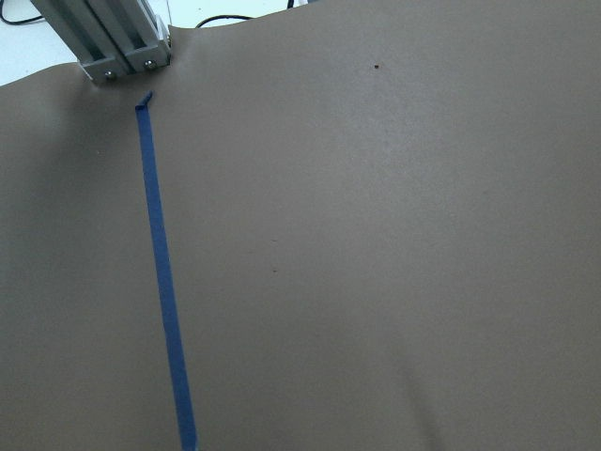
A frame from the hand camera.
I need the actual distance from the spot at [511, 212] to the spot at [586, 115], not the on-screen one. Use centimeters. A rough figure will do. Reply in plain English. The 3D distance between the spot at [511, 212] and the spot at [586, 115] comes to 10cm.
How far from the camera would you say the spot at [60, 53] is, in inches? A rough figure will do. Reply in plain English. The spot at [60, 53] sits 20in from the camera.
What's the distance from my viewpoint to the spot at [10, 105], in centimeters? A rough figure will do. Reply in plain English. The camera is separated from the spot at [10, 105] by 36cm.
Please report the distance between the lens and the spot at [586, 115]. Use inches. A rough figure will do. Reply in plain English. The z-distance from the camera to the spot at [586, 115] is 12in.
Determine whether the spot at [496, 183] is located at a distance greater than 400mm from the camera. no
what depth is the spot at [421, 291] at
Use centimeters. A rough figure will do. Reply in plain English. The spot at [421, 291] is at a depth of 28cm.
